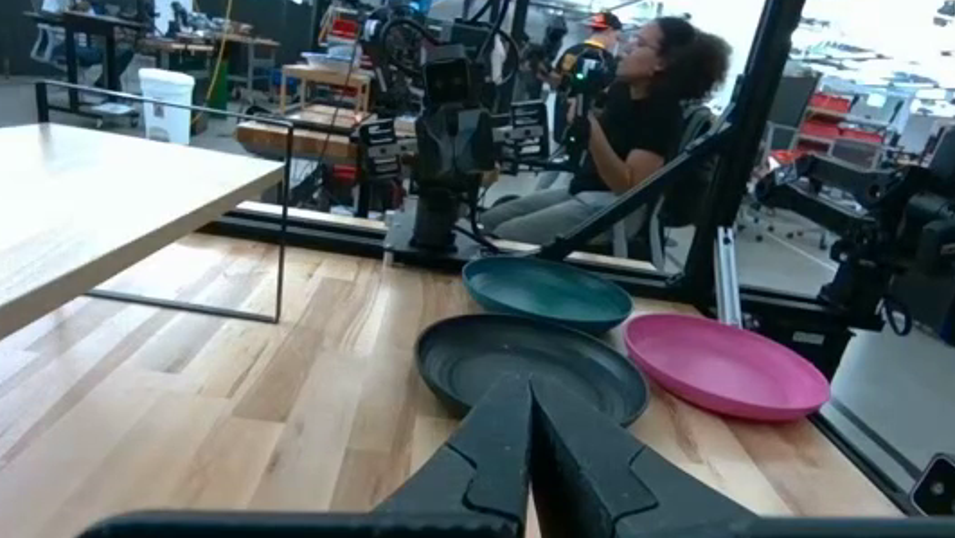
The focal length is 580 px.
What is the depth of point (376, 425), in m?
0.420
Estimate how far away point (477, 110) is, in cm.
55.5
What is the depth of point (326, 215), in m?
0.831
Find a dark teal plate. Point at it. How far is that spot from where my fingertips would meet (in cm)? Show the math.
Where the fingertips would meet: at (534, 399), depth ≈ 11.0 cm
Dark teal plate: at (542, 290), depth ≈ 70.8 cm
Forward = object depth − fingertip depth = 70.8 − 11.0 = 59.8 cm
Right of the fingertips ≈ 6.5 cm
Down from the fingertips ≈ -2.8 cm
Distance = √(forward² + right² + down²) = √(59.8² + 6.5² + (-2.8)²) = 60.2 cm
